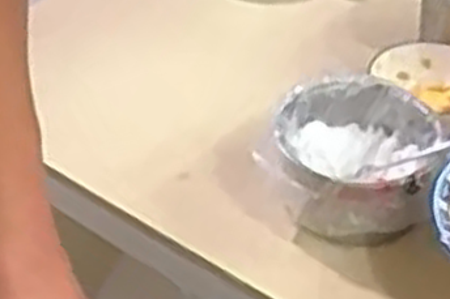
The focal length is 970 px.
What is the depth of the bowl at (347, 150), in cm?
81.1
